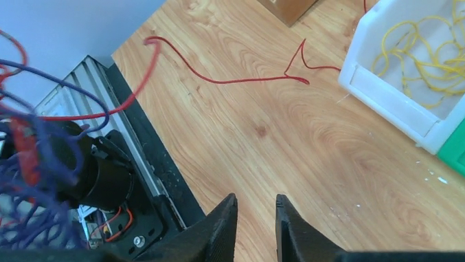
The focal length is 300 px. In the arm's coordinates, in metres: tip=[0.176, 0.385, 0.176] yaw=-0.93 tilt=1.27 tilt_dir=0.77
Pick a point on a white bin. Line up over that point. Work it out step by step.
White bin: pixel (428, 125)
Going straight down, the gripper lands at: (324, 240)
Gap right in the picture ≈ 0.103 m
Gap up in the picture ≈ 0.085 m
Picture right, in the arm's axes = (cos(yaw), sin(yaw)) = (cos(-0.93), sin(-0.93)) = (0.598, -0.802)
Picture up, in the arm's axes = (-sin(yaw), cos(yaw)) = (0.802, 0.598)
Move = gap right × picture right + gap up × picture up = 0.103 × (0.598, -0.802) + 0.085 × (0.802, 0.598) = (0.130, -0.032) m
Target = tip + move = (0.176, 0.385) + (0.130, -0.032) = (0.306, 0.353) m
Length of the move = √(0.130² + (-0.032)²) = 0.134 m
Lined up already (within 0.02 m)? 0.134 ≥ 0.02, so no
